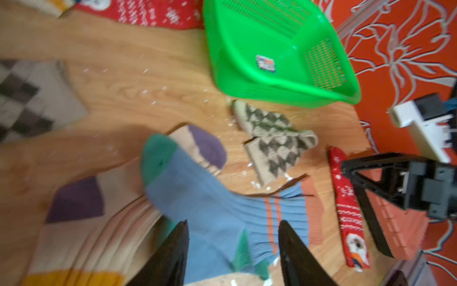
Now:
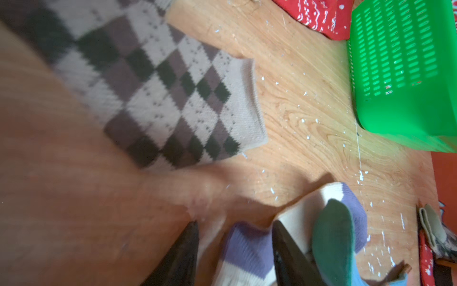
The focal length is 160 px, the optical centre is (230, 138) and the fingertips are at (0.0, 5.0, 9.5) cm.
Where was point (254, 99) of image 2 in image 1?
[70, 87]
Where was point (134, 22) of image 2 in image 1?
out of view
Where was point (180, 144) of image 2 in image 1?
out of view
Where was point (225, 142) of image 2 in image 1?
[36, 122]
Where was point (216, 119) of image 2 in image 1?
[21, 108]
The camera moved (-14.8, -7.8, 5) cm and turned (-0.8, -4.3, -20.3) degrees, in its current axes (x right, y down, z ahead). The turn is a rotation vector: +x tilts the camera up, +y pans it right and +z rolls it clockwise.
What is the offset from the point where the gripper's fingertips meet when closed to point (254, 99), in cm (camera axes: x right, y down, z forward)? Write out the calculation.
In image 1: (70, 87)
Lens distortion: small
With the camera's turn undone = (70, 87) rotated by (0.8, 4.3, 20.3) degrees = (117, 40)
Parallax in x = 117 - 254 = -137 px
Pixels from centre = 117 - 230 = -113 px
Depth = (focal length * move right - pixels from centre * move ahead) / parallax = (160 * (-14.8) - (-113) * 5) / (-137) = (-2368 - (-565)) / (-137) = -1803 / (-137) = 13.2 cm
Right of the camera: about 1.9 cm
Down from the camera: about -3.0 cm
From the fingertips = (right, down, depth) - fingertips = (1.9, -3.0, 13.2) - (0.0, 5.0, 9.5) = (1.9, -8.0, 3.7) cm
Is that point where the fingertips would close? no
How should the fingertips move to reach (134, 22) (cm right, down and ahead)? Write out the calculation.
In image 1: out of view, so can't triangulate
Depth by eye: about 7.8 cm
Right of the camera: about -4.7 cm
Down from the camera: about -5.3 cm
From the fingertips = (right, down, depth) - fingertips = (-4.7, -5.3, 7.8) - (0.0, 5.0, 9.5) = (-4.7, -10.3, -1.7) cm
Is that point where the fingertips would close? no
